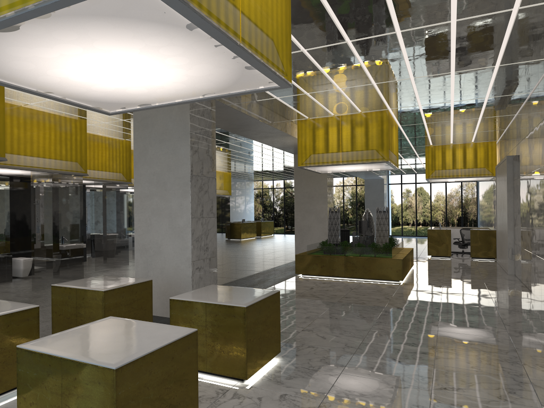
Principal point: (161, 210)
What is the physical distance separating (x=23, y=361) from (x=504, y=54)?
1152cm

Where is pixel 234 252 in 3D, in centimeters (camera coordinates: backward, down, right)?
(-2769, 255, 440)

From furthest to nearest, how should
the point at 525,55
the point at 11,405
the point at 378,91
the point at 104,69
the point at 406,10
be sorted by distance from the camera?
the point at 378,91, the point at 525,55, the point at 406,10, the point at 11,405, the point at 104,69

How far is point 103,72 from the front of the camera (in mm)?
5322

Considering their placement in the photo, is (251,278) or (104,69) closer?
(104,69)

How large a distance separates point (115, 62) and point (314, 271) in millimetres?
14062

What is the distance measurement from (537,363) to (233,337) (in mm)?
5146

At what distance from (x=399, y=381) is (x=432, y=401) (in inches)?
28.7

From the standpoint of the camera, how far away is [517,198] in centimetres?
1627

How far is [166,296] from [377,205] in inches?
1429

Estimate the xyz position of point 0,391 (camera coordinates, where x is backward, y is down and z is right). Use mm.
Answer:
(-6055, 2416, -2160)

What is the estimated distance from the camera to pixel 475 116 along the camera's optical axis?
16.4 meters

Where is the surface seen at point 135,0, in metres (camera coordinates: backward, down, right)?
(-3.51, -1.63, -0.20)

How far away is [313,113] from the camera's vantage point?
15.8 meters

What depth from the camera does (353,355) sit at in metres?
7.82

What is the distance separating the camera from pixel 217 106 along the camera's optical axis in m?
12.3

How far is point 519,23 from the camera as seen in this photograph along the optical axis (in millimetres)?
8263

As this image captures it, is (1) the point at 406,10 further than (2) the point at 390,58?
No

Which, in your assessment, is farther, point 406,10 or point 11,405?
point 406,10

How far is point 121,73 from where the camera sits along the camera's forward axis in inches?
211

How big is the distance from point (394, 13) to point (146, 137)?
5698mm

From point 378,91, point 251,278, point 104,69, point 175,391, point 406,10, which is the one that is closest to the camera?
point 175,391

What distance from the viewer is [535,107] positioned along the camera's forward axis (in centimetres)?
1264
